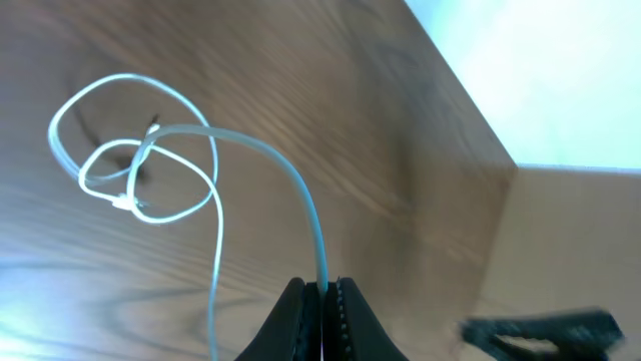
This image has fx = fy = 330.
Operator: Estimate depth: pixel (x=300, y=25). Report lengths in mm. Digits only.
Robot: 422
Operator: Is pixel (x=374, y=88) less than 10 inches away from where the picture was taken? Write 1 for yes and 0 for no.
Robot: 0
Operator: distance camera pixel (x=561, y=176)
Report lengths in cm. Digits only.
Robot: 87.5
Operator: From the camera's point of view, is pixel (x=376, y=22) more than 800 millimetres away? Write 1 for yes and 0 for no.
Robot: 0
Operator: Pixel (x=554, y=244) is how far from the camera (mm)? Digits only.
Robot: 812
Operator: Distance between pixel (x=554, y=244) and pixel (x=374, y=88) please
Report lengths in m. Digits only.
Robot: 0.652
